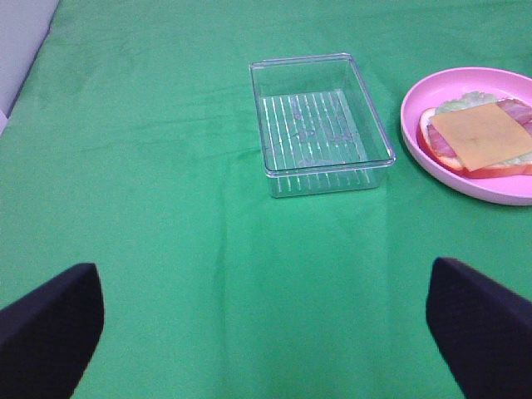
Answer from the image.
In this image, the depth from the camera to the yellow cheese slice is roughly 45.4cm.
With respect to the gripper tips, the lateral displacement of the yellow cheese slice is 24.7cm to the right.
